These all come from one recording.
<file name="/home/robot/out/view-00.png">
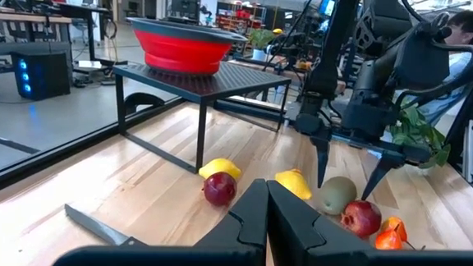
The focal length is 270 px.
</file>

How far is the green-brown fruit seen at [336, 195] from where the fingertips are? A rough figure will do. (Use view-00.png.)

12 inches

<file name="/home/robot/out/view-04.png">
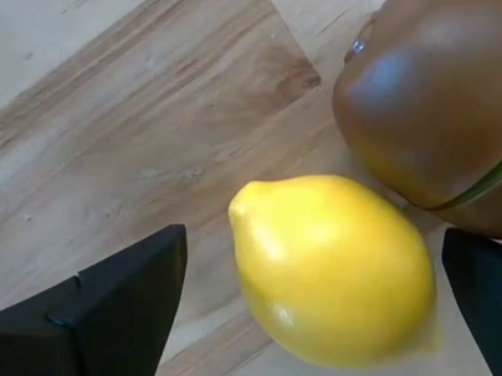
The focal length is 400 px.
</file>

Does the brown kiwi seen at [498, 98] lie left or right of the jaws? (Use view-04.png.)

right

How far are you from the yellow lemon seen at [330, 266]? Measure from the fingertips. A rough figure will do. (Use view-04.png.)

1 inch

